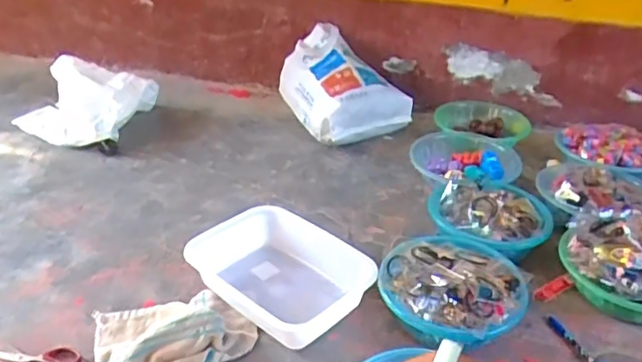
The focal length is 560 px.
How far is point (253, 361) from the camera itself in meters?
0.84

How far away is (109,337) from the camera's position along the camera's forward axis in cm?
87.5

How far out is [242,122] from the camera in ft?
5.17

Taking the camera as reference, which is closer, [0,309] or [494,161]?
[0,309]

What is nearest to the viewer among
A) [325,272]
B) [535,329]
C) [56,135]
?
[535,329]

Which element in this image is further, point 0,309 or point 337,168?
point 337,168

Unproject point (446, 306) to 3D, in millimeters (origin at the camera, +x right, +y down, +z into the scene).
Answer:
(185, 185, 817)

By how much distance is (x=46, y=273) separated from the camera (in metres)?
1.02

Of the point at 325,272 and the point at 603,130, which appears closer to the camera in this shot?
the point at 325,272

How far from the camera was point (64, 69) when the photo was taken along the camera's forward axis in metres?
1.60

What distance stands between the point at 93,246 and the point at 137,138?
44.6 cm

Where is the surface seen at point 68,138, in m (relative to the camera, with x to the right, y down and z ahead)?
(-0.653, -0.110, 1.454)

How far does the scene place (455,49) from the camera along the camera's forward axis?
1569mm

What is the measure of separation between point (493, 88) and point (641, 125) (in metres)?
0.40

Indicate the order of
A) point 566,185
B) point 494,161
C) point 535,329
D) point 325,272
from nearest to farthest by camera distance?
point 535,329, point 325,272, point 566,185, point 494,161

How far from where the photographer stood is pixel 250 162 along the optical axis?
1.39 m

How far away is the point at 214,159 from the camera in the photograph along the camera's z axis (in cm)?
138.0

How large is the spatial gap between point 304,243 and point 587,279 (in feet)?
1.58

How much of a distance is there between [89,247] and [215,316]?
38.0 centimetres

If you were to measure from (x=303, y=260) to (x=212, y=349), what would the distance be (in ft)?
0.84

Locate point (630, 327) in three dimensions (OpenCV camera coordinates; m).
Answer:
(0.511, 0.242, 0.907)

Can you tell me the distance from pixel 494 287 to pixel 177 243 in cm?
60.1

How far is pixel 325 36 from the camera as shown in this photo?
1.65m
